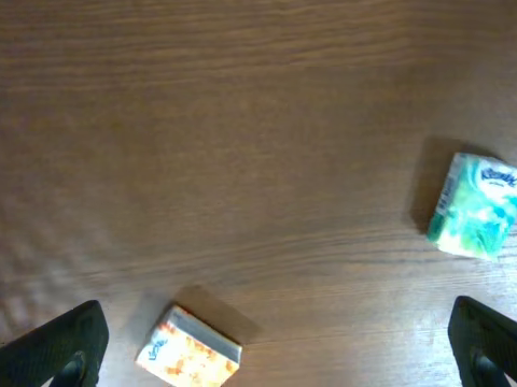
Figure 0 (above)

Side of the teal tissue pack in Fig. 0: right.
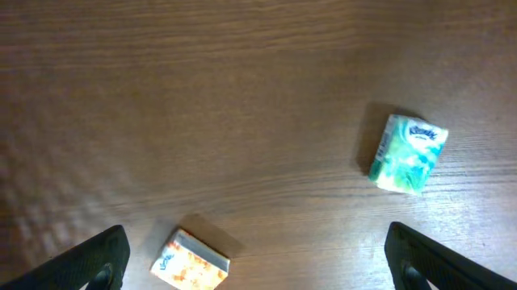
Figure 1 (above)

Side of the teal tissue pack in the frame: right.
